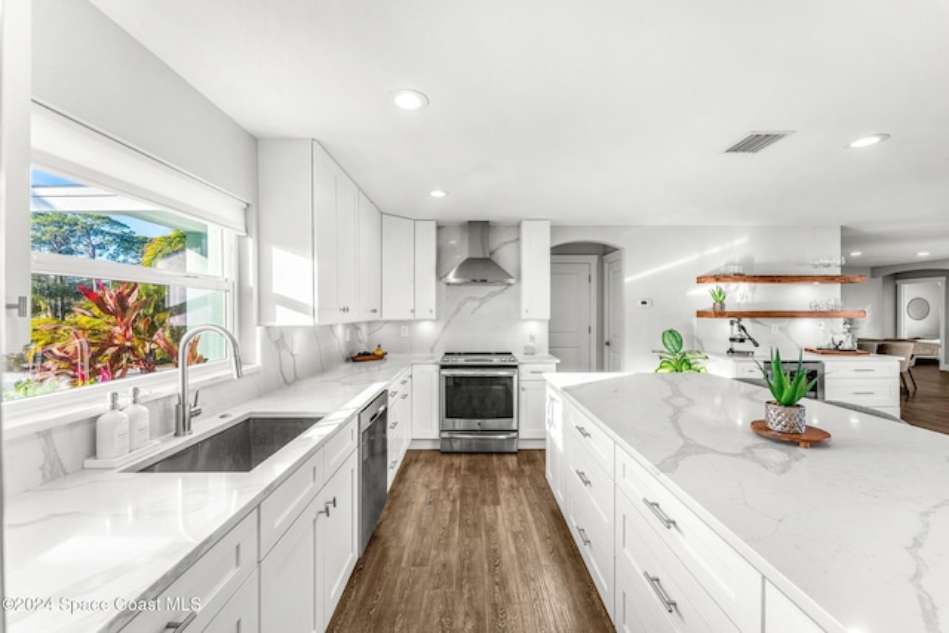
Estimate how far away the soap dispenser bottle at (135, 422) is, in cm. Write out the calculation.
Endpoints: (133, 386), (141, 448)
Actual span ≈ 20.9 cm
Span in the image = sqrt((141 - 133)^2 + (448 - 386)^2) = 63 px
Focal length ≈ 440 px
Depth = focal length * actual span / span in the image = 440 * 20.9 / 63 = 146.0 cm
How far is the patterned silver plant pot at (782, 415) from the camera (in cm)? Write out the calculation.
Endpoints: (764, 417), (806, 417)
Actual span ≈ 13.8 cm
Span in the image = 806 - 764 = 42 px
Depth = focal length * actual span / span in the image = 440 * 13.8 / 42 = 144.6 cm
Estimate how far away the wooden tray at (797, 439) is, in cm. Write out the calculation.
Endpoints: (750, 429), (830, 438)
Actual span ≈ 26.3 cm
Span in the image = sqrt((830 - 750)^2 + (438 - 429)^2) = 81 px
Depth = focal length * actual span / span in the image = 440 * 26.3 / 81 = 142.9 cm
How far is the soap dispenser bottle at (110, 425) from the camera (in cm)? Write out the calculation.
Endpoints: (112, 391), (112, 459)
Actual span ≈ 21.5 cm
Span in the image = 459 - 391 = 68 px
Depth = focal length * actual span / span in the image = 440 * 21.5 / 68 = 139.1 cm
